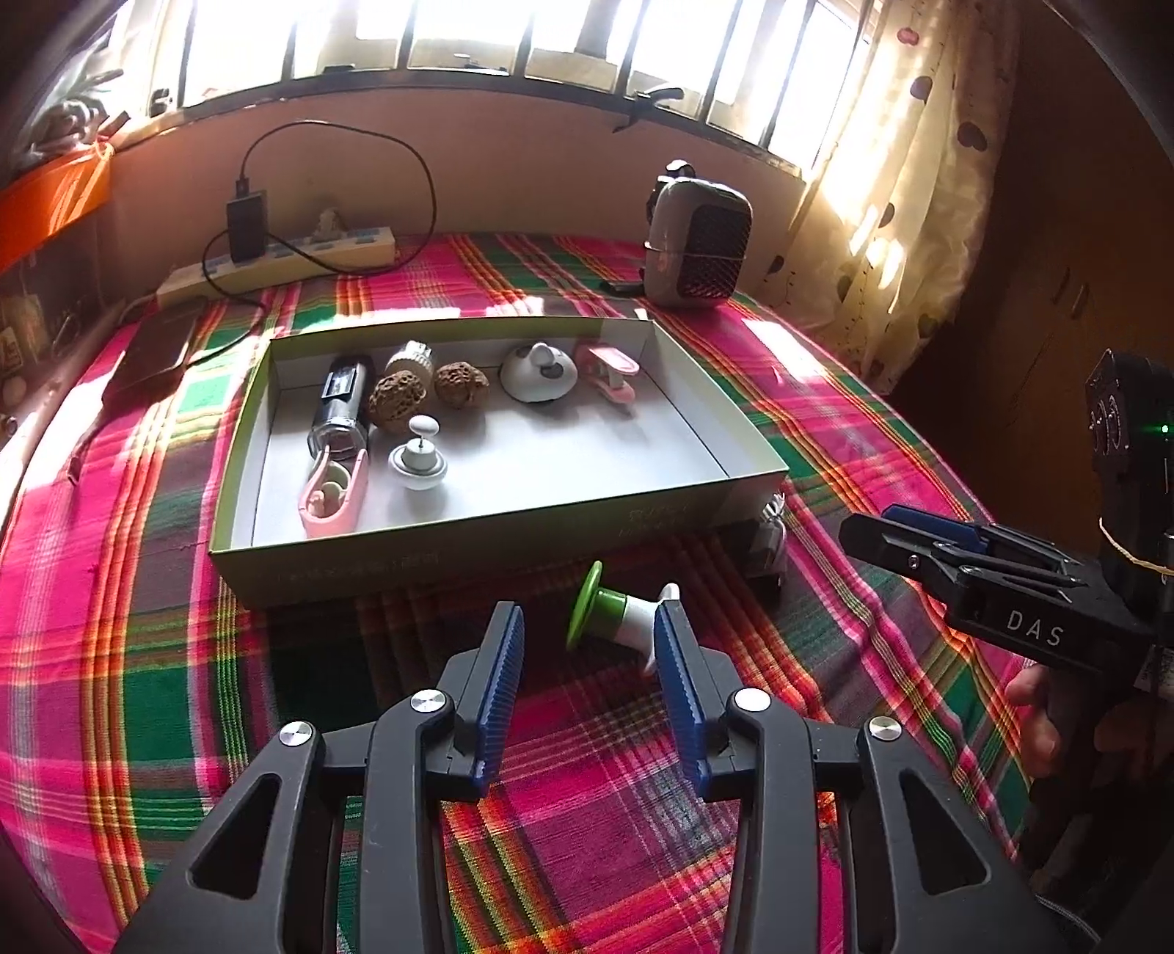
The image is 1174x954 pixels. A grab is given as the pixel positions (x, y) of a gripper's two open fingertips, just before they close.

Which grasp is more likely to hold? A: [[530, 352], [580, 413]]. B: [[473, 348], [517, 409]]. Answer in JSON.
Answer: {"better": "B", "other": "off_balance"}

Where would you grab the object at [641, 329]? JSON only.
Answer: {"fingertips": [[307, 408], [437, 437]]}

